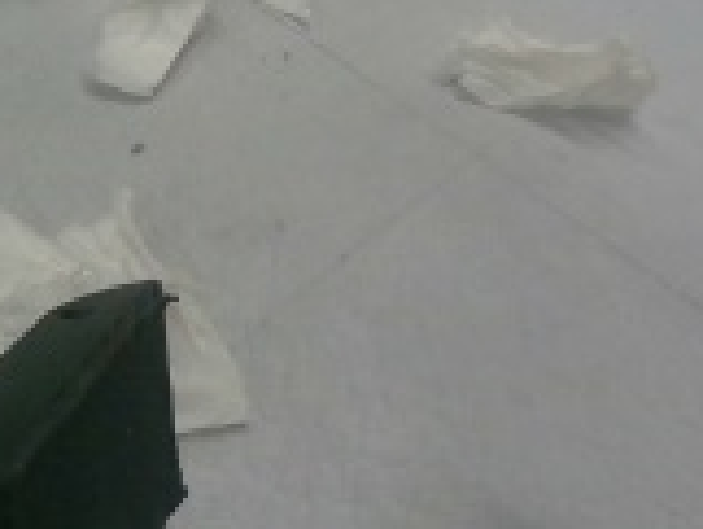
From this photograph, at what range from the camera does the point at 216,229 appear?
0.598ft

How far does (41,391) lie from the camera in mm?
78

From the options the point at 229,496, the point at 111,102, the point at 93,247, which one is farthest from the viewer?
the point at 111,102

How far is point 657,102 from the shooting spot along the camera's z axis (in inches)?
7.87

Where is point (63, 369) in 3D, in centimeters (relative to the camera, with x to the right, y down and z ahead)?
(-2.4, 0.9, 8.2)

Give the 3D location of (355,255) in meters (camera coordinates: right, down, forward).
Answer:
(0.001, -0.001, 0.177)

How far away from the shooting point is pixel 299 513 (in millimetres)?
146

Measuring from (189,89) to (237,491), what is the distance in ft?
0.309

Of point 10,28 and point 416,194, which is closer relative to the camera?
point 416,194

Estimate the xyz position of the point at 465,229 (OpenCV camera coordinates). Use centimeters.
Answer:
(2.2, -0.7, 18.0)

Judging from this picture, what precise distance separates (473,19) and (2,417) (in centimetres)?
16.9

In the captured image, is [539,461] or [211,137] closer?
[539,461]

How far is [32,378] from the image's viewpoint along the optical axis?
80mm

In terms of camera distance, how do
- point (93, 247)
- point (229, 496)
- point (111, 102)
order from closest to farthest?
point (229, 496) < point (93, 247) < point (111, 102)

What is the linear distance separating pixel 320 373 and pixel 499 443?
0.107 ft

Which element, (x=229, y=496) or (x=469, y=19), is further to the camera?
(x=469, y=19)

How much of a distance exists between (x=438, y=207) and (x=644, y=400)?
0.054 meters

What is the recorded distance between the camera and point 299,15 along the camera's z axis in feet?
0.719

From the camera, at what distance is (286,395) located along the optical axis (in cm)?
15.9

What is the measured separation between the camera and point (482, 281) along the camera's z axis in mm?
172

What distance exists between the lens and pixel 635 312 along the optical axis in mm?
167

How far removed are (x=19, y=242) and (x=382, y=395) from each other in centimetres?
7.4

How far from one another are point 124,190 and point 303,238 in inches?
1.48
